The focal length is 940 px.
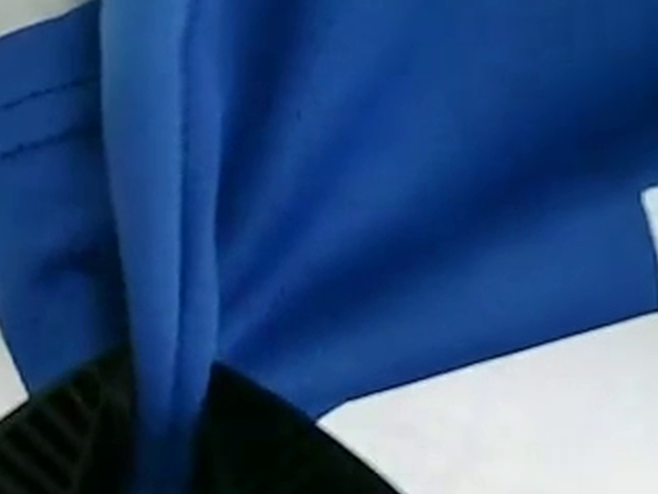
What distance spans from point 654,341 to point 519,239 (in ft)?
0.14

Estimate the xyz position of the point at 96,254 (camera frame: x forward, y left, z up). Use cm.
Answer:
(15.1, 3.8, -0.1)

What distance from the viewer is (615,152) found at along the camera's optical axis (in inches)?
6.21

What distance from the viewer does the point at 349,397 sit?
166 mm

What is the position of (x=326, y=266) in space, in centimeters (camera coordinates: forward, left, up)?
(15.6, 0.0, -0.3)

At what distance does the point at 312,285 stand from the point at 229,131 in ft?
0.10

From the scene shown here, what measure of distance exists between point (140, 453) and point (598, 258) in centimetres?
8.1

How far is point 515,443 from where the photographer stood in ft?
0.61

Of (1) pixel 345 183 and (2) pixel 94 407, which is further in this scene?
(1) pixel 345 183

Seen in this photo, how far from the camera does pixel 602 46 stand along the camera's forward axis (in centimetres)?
15.4

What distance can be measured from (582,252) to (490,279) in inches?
0.59

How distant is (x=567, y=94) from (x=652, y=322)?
0.162 feet

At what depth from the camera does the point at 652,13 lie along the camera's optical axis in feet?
0.50

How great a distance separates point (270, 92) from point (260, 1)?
1.4 centimetres

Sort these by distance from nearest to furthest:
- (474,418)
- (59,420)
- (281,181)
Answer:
(59,420)
(281,181)
(474,418)

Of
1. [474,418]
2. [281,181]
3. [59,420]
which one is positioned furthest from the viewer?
[474,418]

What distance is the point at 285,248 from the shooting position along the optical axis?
6.03 inches

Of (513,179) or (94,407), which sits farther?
(513,179)

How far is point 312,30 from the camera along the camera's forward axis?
143mm

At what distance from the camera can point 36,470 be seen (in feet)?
0.34

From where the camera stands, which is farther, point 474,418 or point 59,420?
point 474,418

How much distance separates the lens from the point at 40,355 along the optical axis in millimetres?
154

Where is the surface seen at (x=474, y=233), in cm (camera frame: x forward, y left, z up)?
(15.8, -2.4, 0.2)
